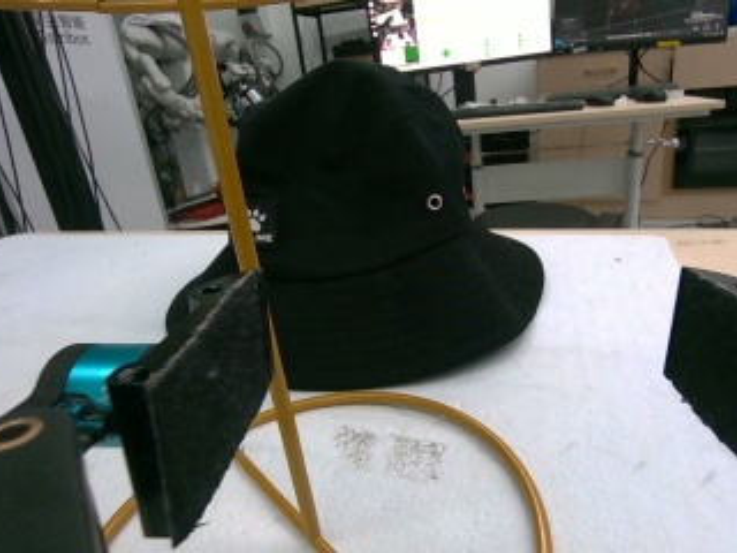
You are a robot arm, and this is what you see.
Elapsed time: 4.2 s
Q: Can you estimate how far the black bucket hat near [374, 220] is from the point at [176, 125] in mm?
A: 2694 mm
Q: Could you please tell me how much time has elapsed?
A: 4.2 s
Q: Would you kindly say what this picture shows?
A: The picture shows a black bucket hat on a white table behind a gold metal stand, seen from between a gripper's dark fingers.
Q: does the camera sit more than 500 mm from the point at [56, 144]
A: yes
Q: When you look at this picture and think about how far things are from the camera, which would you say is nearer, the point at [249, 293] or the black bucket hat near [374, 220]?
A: the point at [249, 293]
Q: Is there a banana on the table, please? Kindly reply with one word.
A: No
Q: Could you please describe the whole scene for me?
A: A black bucket hat with a small white paw print logo sits on a white tabletop, behind a gold-coloured metal frame with a round base. Dark gripper fingers reach in from the left and right edges. In the background there are desks with monitors and a keyboard, along with some robotic-looking equipment.
